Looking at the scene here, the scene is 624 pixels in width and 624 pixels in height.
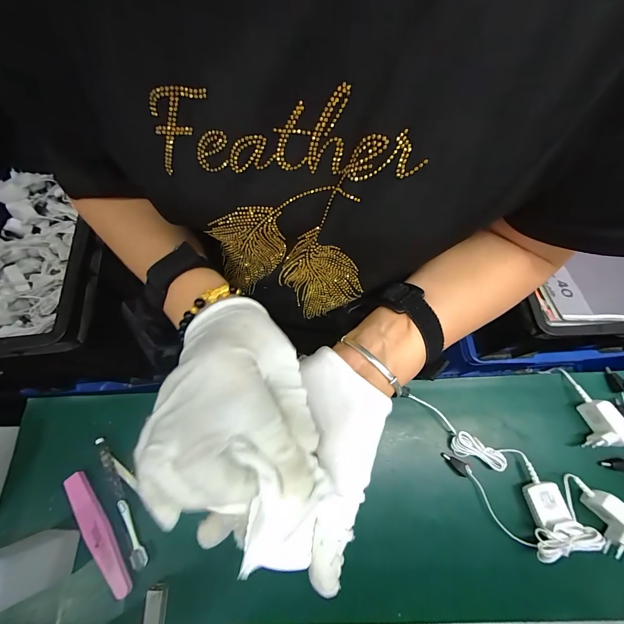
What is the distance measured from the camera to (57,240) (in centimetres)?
62.3

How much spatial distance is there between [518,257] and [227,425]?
0.254m

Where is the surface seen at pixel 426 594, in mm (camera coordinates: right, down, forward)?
(148, 365, 384)

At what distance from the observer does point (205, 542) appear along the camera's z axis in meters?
0.215

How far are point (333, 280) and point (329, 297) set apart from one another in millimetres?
22

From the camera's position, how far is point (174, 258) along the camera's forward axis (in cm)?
24.6

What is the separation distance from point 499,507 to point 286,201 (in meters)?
0.485

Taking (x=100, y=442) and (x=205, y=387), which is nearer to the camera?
(x=205, y=387)

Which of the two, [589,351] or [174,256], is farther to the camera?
[589,351]

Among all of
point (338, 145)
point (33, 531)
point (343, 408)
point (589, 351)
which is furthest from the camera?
point (589, 351)

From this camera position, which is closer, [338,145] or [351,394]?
[338,145]

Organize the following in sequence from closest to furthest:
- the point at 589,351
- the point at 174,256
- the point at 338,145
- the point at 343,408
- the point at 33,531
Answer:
the point at 338,145 → the point at 343,408 → the point at 174,256 → the point at 33,531 → the point at 589,351

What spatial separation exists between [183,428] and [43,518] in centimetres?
48.0

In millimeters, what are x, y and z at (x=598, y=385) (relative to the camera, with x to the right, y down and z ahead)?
(454, 117, 469)

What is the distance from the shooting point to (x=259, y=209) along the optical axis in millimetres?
184

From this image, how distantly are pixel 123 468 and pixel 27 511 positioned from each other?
0.461 feet

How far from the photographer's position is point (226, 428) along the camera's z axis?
159 millimetres

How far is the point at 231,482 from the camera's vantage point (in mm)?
153

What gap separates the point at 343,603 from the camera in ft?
1.352

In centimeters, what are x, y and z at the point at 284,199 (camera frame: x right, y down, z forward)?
(-1.6, -6.7, 17.6)

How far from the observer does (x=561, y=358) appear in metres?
0.696

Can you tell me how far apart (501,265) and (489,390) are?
294 mm

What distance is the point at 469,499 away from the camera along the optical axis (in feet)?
1.384
